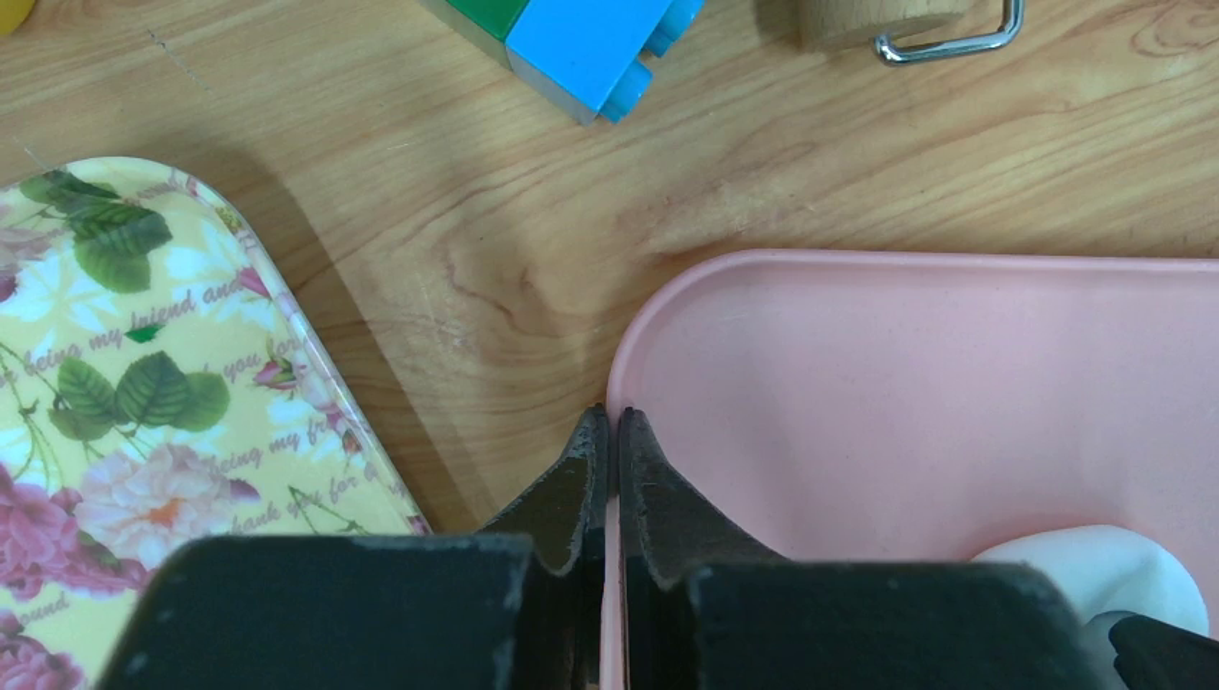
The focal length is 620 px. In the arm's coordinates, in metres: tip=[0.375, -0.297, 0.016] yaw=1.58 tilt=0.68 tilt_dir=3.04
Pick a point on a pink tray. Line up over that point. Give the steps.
Pink tray: at (912, 406)
Where the gripper would land: (615, 423)
Error right in the image ≈ 0.074 m
Error up in the image ≈ 0.003 m
Image right, in the arm's axes = (cos(yaw), sin(yaw)) = (cos(1.58), sin(1.58)) = (-0.009, 1.000)
Image up, in the arm's axes = (-sin(yaw), cos(yaw)) = (-1.000, -0.009)
Move = error right * image right + error up * image up = 0.074 * (-0.009, 1.000) + 0.003 * (-1.000, -0.009) = (-0.004, 0.074) m
Target = tip + move = (0.375, -0.297) + (-0.004, 0.074) = (0.371, -0.223) m
Distance to move = sqrt((-0.004)^2 + 0.074^2) = 0.074 m
Lined up already (within 0.02 m)? 0.074 >= 0.02, so no
